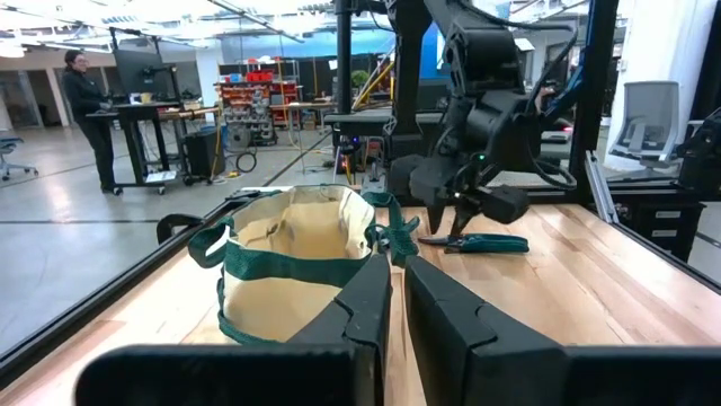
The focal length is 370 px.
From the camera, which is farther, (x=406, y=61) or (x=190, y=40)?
(x=190, y=40)

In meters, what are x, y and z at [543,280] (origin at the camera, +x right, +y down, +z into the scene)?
(0.208, 0.085, 0.419)

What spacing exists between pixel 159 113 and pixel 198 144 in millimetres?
430

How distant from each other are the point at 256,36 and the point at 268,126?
1.064m

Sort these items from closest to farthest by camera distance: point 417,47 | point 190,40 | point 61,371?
point 61,371, point 417,47, point 190,40

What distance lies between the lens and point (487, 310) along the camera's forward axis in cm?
7.1

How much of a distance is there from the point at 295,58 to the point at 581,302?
4.370 m

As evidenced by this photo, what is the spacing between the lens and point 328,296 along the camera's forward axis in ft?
0.736

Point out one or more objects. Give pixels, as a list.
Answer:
- person (87, 107)

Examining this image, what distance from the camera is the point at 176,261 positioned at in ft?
1.664

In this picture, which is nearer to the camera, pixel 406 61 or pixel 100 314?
pixel 100 314

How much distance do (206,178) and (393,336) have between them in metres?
3.543

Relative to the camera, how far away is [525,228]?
0.550 metres

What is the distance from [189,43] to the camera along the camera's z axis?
4.257m

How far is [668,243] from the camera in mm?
799

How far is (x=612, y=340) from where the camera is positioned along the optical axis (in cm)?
32.8

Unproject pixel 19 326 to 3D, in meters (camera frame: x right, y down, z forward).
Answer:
(-1.496, 0.520, 1.574)

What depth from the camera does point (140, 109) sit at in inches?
128.13
